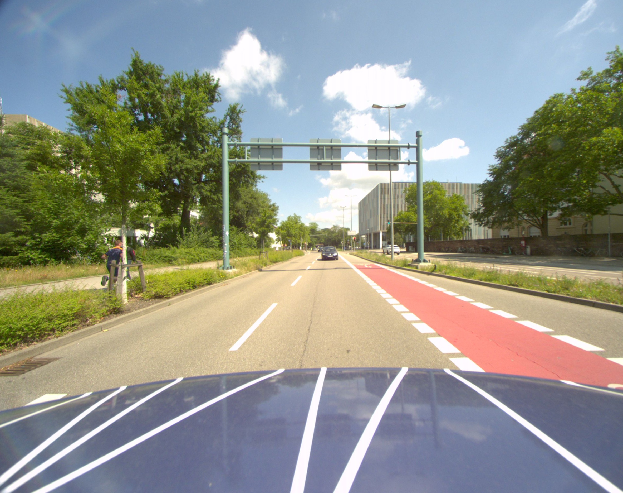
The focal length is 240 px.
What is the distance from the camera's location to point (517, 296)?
6368mm

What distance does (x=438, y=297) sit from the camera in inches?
267

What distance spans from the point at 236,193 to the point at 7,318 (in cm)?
2559

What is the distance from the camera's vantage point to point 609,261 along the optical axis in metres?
17.3

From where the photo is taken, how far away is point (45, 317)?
455 cm

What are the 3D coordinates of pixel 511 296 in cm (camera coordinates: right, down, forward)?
(577, 143, 659)

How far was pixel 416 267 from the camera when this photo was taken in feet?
41.5

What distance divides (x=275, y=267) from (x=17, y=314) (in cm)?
1494

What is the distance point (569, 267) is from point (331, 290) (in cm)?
1967

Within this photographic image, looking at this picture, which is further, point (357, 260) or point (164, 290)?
point (357, 260)

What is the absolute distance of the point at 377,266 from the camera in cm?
1663

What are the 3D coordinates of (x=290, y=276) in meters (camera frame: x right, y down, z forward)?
(-1.14, 1.68, 13.30)

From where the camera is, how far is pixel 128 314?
20.2ft

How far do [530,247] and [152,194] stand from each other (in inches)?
1438

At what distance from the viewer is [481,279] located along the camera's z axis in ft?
27.8

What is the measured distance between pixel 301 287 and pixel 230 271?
506 cm

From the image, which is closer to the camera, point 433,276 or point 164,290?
point 164,290

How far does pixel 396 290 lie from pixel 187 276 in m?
7.67

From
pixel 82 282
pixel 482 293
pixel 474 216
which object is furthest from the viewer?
pixel 474 216

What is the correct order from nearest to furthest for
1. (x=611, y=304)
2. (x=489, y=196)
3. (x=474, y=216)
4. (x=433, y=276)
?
(x=611, y=304) → (x=433, y=276) → (x=489, y=196) → (x=474, y=216)

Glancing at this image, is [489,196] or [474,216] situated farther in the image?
[474,216]

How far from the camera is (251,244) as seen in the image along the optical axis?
3707 cm

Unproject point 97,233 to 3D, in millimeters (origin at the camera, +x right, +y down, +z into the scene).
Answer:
(-11787, -700, 13922)
